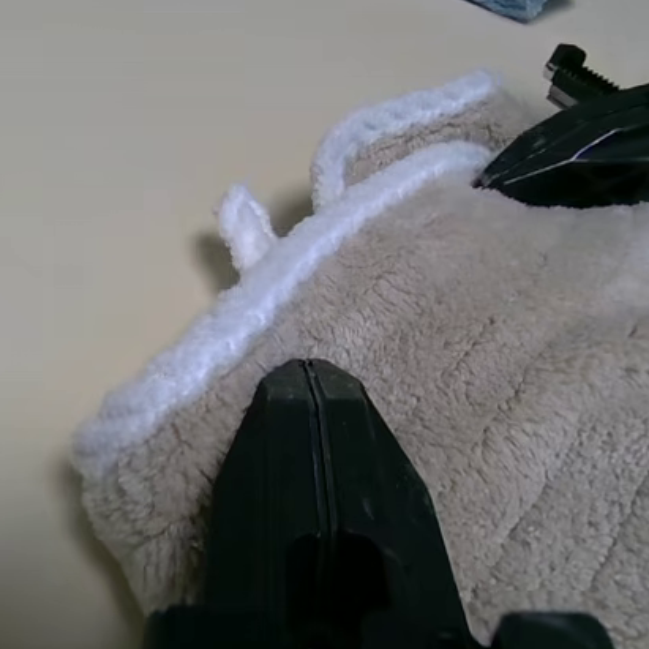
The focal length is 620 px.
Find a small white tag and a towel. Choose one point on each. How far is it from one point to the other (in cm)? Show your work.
Small white tag: pixel (245, 226), depth ≈ 17.7 cm
Towel: pixel (561, 376), depth ≈ 15.8 cm
Gap across the image ≈ 9.1 cm
Depth gap = 17.7 − 15.8 = 1.9 cm
Distance = √(gap across the image² + depth gap²) = √(9.1² + 1.9²) = 9.3 cm
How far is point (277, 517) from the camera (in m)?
0.105
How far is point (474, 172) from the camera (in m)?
0.212
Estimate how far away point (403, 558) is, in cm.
9.6
